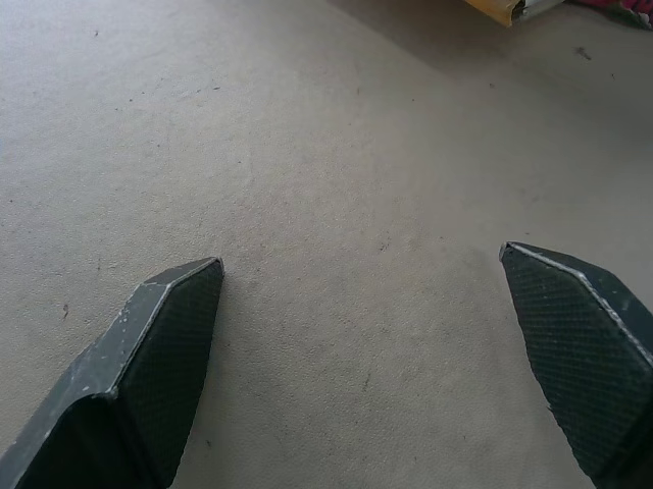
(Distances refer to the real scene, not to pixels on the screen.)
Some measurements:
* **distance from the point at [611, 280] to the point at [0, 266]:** 138 mm
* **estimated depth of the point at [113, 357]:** 60 mm
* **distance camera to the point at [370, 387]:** 95 mm
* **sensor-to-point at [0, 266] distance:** 101 mm
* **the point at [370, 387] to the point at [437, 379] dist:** 16 mm
